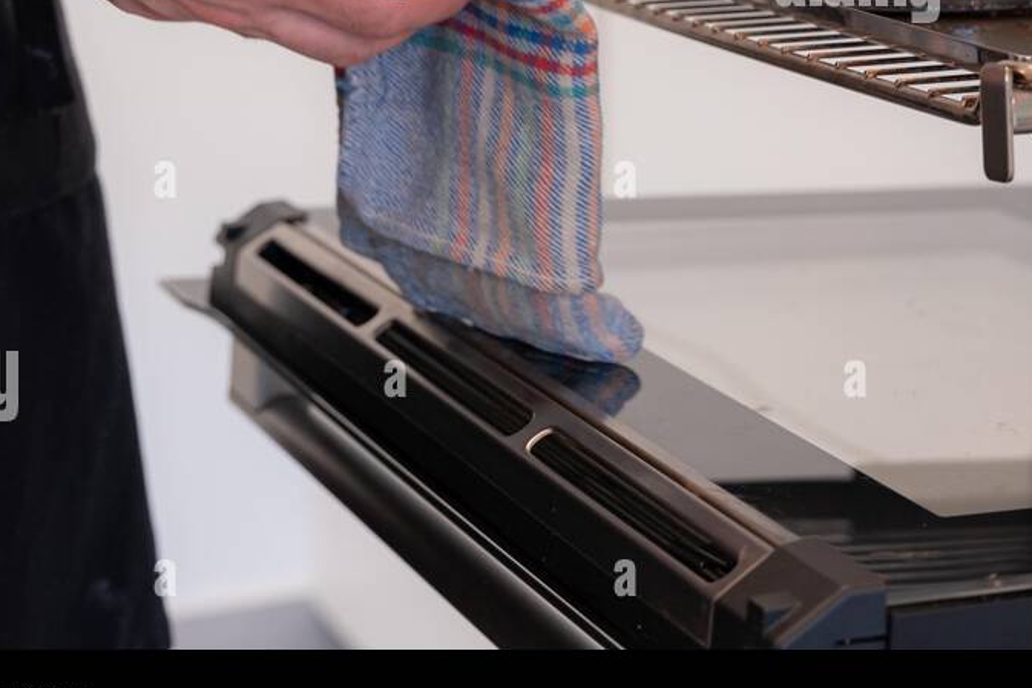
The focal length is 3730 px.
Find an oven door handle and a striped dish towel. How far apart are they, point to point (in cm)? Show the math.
Oven door handle: at (411, 520), depth: about 146.1 cm
Striped dish towel: at (459, 81), depth: about 149.4 cm
Difference across the image: about 17.2 cm
Depth difference = 149.4 - 146.1 = 3.3 cm
Straight-line distance = sqrt(difference across the image^2 + depth difference^2) = sqrt(17.2^2 + 3.3^2) = 17.5 cm
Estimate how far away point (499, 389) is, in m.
1.46
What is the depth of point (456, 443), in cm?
144.2
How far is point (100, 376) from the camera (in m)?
1.80
